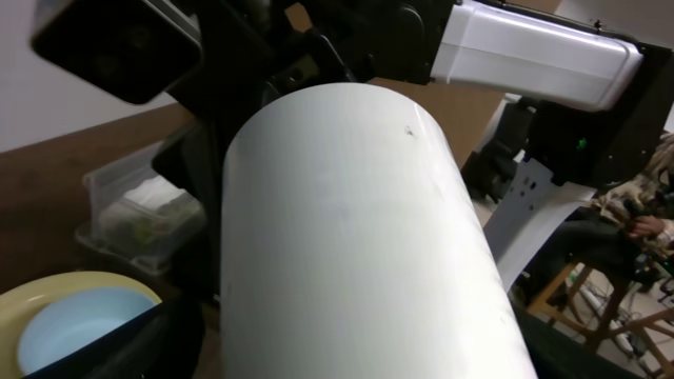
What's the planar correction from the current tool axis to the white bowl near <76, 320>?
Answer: 29.2 centimeters to the left, then 22.3 centimeters down
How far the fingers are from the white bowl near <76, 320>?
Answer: 41.9 centimeters
